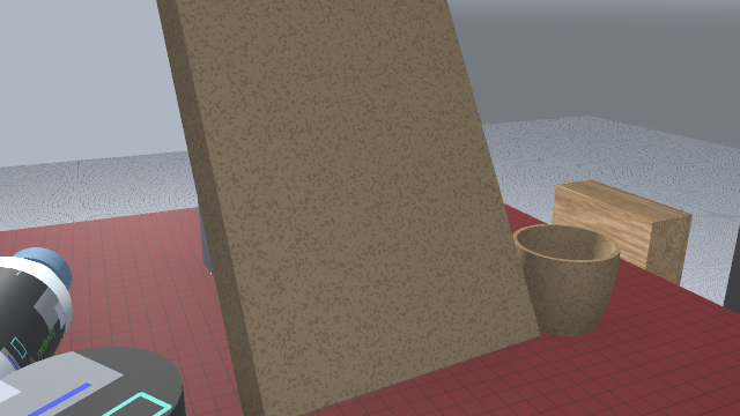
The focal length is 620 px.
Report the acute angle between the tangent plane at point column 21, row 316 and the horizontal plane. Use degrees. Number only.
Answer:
51
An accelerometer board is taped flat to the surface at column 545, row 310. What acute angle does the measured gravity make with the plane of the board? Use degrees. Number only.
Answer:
11
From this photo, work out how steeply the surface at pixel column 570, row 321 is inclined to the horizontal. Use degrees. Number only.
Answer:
76
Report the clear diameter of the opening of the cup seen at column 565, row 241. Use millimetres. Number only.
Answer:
47
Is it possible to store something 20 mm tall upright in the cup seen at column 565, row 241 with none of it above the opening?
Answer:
Yes
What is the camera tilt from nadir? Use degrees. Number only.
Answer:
72
